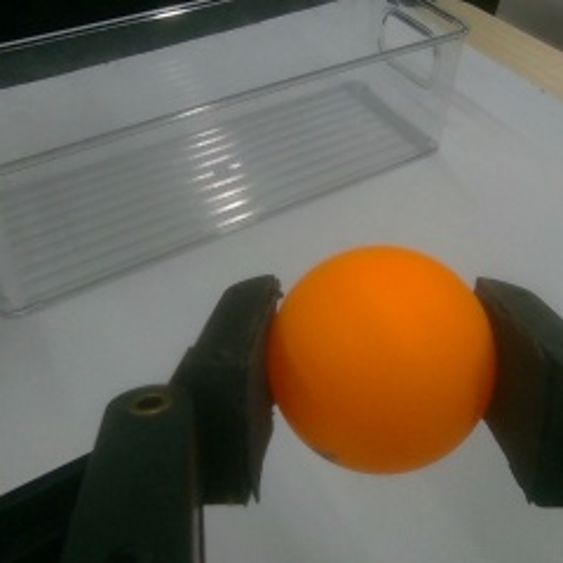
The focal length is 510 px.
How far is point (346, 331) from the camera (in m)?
0.076
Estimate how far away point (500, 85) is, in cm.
35.9
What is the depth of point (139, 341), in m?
0.220
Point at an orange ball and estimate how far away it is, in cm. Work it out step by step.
Position in the image: (381, 338)
Edges: (381, 247), (381, 472)
Size in pixels = 472 - 247 = 225 px
True size ~ 3.6 cm
Distance from the camera = focal length * true size / size in pixels = 510 * 3.6 / 225 = 8.2 cm
